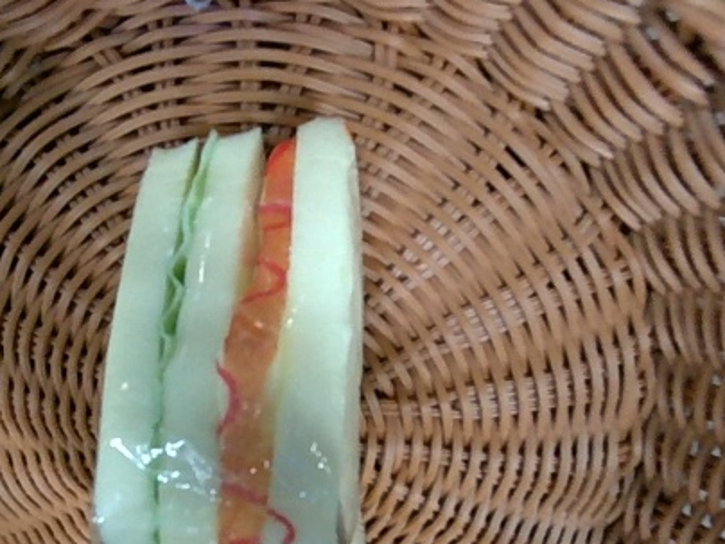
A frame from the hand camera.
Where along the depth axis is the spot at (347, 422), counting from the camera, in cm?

12.9

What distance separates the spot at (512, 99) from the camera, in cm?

17.0

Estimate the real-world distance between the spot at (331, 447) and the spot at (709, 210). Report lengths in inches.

3.7

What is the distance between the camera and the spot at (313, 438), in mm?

122

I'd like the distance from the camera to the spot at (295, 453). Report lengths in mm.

120

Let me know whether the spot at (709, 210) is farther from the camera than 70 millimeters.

yes

